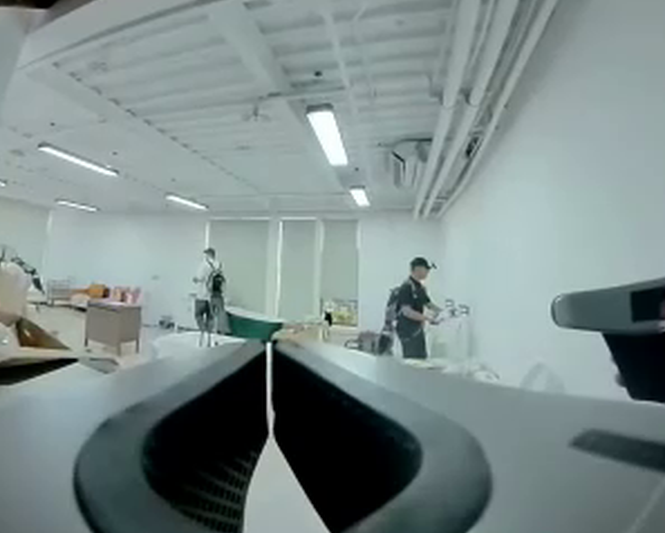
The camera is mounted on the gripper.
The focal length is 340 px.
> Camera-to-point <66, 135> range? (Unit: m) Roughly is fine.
2.8 meters
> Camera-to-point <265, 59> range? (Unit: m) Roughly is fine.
1.8 meters
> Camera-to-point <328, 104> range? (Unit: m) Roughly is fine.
2.1 meters
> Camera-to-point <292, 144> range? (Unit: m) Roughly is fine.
3.5 meters
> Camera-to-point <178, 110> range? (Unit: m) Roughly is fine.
2.6 meters
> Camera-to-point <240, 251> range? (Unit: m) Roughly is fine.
5.7 meters
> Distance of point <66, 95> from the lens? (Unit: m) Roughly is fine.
1.9 meters
